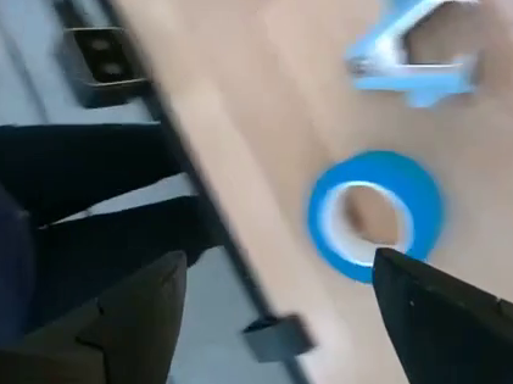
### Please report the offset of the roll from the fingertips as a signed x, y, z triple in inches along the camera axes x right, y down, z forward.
(2.0, -1.2, 2.3)

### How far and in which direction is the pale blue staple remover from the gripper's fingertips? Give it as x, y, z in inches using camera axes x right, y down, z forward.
(2.0, -2.9, 2.3)

